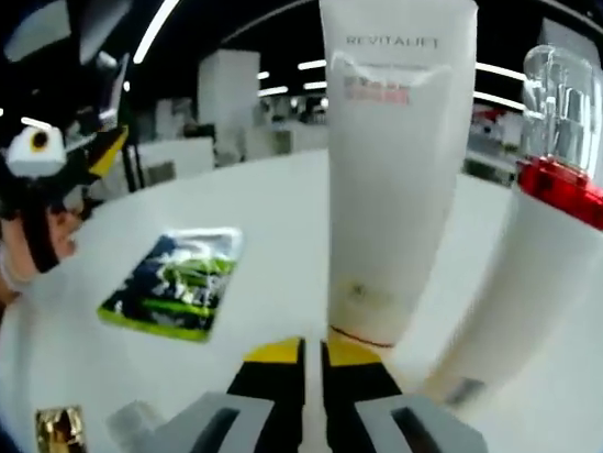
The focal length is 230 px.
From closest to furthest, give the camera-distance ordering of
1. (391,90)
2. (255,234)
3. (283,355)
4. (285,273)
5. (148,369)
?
1. (391,90)
2. (283,355)
3. (148,369)
4. (285,273)
5. (255,234)

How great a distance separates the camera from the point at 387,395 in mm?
59

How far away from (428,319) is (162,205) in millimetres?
454

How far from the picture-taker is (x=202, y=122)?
159.78 inches

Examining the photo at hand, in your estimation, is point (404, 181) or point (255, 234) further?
point (255, 234)

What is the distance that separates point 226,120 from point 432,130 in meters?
4.647

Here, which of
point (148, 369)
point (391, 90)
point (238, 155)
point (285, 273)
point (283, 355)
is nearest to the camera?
point (391, 90)

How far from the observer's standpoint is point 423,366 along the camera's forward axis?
11.5 cm

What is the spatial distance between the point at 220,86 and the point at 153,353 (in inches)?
185.60

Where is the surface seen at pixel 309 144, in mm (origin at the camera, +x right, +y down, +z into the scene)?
(90, -1063, 2900)

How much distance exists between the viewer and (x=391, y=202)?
0.077m

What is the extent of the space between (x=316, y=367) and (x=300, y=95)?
5317mm

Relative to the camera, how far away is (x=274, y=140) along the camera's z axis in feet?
10.418

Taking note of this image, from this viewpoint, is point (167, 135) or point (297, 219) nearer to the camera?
point (297, 219)

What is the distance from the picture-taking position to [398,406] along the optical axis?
0.050m

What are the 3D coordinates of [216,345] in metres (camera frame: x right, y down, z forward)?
(-0.059, 0.081, 0.137)

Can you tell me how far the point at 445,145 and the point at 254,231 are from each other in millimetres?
250

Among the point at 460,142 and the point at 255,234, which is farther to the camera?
the point at 255,234

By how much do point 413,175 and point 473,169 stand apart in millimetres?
3108

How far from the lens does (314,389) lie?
11.0cm

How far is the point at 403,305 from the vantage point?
9.5cm

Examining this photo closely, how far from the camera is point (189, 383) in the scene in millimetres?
108

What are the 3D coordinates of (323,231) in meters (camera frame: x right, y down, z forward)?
(0.027, 0.006, 0.286)
